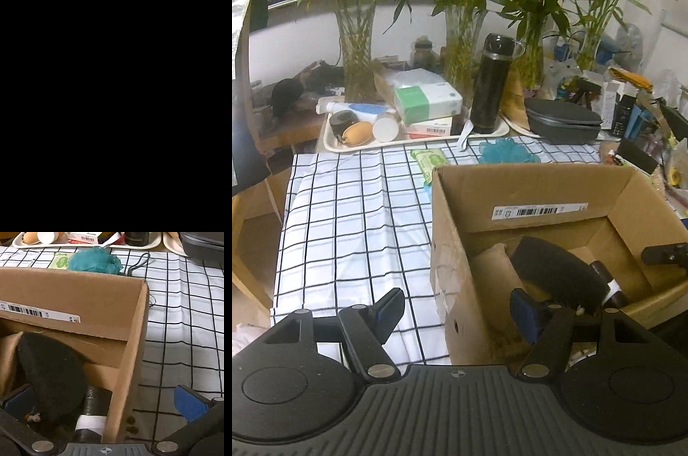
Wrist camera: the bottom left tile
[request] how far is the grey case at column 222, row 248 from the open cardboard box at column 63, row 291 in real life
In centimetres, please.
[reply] Estimated: 37.5 cm.
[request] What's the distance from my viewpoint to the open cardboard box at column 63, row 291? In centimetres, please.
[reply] Looks like 20.6 cm.
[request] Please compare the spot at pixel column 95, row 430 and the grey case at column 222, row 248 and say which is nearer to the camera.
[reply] I'd say the spot at pixel column 95, row 430.
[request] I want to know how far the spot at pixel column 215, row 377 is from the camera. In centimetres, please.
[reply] Approximately 29.6 cm.
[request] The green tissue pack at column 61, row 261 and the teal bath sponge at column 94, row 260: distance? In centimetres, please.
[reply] roughly 16.6 cm
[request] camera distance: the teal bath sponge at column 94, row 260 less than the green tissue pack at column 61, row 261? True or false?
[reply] True.
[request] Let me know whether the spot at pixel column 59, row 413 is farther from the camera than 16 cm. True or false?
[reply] True.
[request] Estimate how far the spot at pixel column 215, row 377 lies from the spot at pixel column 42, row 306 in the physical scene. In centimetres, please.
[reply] That's roughly 26.4 cm.
